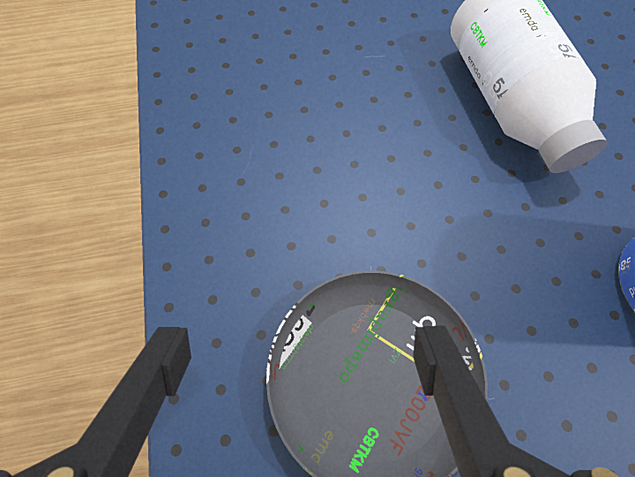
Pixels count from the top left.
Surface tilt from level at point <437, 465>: 46 deg
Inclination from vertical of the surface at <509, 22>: 62 deg
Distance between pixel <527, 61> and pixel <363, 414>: 0.204 m
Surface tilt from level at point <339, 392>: 0 deg
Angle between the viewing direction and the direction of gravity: 23 deg
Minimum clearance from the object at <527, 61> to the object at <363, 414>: 0.097 m
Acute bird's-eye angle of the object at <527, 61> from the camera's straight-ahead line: 16 deg
